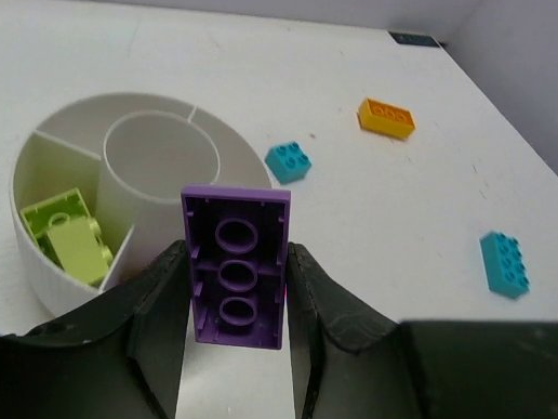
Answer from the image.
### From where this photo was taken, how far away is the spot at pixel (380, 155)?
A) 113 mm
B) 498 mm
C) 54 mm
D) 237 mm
B) 498 mm

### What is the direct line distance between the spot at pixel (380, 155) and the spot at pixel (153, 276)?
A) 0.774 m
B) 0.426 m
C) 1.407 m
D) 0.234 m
B) 0.426 m

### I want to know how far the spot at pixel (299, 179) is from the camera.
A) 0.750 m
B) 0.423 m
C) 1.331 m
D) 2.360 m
B) 0.423 m

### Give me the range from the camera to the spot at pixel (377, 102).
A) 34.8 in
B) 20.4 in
B) 20.4 in

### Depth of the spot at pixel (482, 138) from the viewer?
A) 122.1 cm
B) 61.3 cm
B) 61.3 cm

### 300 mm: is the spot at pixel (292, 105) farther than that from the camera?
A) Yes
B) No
A) Yes

